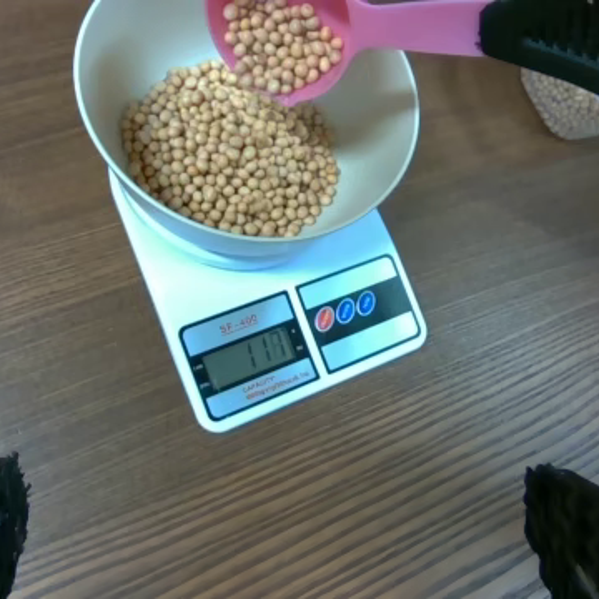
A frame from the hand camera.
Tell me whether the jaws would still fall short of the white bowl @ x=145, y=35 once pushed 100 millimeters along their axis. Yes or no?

Yes

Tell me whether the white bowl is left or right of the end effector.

left

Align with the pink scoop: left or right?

right

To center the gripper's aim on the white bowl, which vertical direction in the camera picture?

up

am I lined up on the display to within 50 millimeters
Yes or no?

No

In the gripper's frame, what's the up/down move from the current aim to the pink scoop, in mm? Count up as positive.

74

